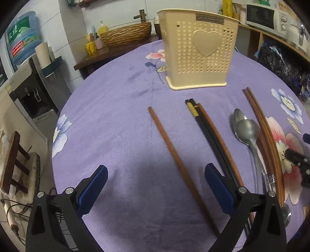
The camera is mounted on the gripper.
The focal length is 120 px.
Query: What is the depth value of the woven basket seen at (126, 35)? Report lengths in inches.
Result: Approx. 23.3 in
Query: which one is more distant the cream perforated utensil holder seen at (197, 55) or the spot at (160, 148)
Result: The cream perforated utensil holder seen at (197, 55)
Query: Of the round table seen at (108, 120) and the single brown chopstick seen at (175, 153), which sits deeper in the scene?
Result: The round table
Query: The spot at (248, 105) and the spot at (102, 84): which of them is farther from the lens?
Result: The spot at (102, 84)
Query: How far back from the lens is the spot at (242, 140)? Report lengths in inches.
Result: Approx. 5.2 in
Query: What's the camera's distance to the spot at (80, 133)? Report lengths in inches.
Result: Approx. 7.2 in
